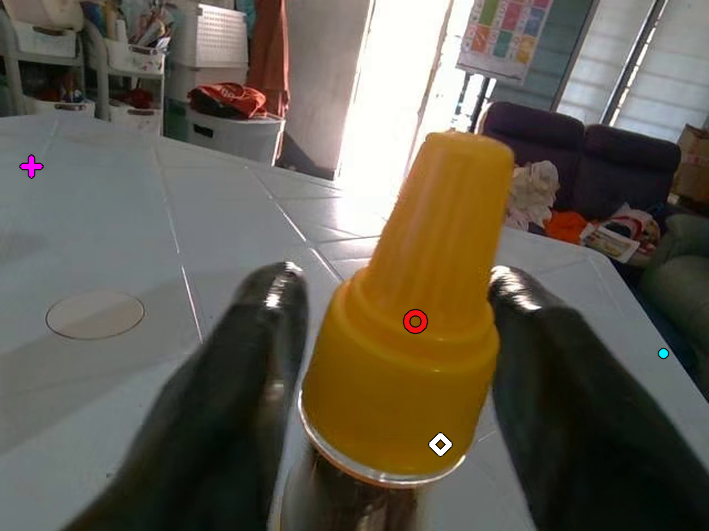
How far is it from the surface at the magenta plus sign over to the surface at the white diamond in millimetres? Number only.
501

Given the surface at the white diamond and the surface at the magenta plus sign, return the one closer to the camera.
surface at the white diamond

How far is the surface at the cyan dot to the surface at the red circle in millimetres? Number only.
372

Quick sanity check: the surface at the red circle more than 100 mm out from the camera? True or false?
false

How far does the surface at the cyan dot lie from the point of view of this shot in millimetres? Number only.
349

